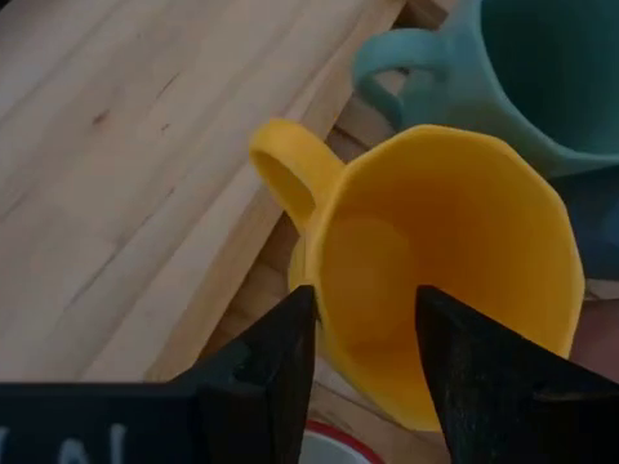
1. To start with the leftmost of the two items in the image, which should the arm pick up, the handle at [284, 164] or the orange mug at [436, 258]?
the handle
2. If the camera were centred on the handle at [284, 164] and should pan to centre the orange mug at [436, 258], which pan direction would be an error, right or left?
left
